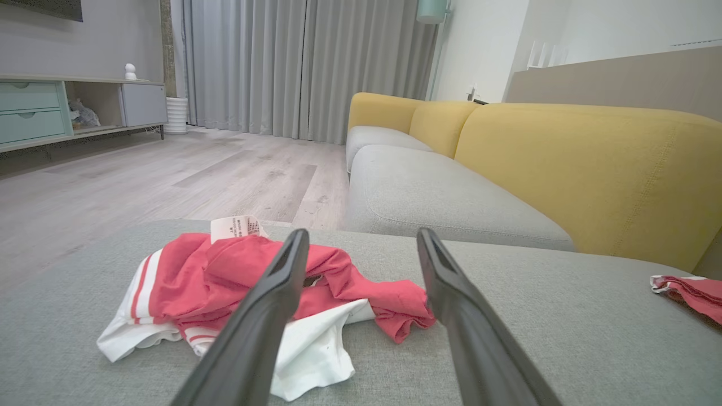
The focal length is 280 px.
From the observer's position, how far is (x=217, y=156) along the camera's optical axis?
2.214m

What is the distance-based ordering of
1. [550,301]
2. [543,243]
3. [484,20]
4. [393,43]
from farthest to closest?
[393,43]
[484,20]
[543,243]
[550,301]

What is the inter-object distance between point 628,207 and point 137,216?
166.3 centimetres

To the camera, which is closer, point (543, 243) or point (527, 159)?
point (543, 243)

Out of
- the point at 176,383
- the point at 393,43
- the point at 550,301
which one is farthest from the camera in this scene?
the point at 393,43

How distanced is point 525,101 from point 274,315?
6.164ft

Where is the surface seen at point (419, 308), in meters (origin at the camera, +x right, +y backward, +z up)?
(0.050, -0.232, -0.079)

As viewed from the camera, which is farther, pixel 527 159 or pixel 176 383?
pixel 527 159

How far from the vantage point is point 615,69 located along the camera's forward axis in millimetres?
1004

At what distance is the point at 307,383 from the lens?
190mm

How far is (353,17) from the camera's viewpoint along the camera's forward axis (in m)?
3.124

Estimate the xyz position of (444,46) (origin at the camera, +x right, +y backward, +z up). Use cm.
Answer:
(91.2, -298.1, 184.9)

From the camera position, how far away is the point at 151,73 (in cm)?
265.8

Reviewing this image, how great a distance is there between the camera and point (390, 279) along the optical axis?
322 mm

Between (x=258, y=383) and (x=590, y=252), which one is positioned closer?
(x=258, y=383)

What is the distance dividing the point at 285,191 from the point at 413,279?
1.462m

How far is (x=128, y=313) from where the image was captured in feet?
0.653

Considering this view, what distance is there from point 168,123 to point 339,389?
3.288 metres

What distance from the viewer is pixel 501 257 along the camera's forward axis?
16.73 inches

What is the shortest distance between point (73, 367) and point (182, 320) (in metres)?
0.080

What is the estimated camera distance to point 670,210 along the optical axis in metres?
0.604

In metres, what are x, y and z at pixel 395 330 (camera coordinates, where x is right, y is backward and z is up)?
(0.029, -0.232, -0.097)

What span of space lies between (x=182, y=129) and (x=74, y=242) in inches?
89.47
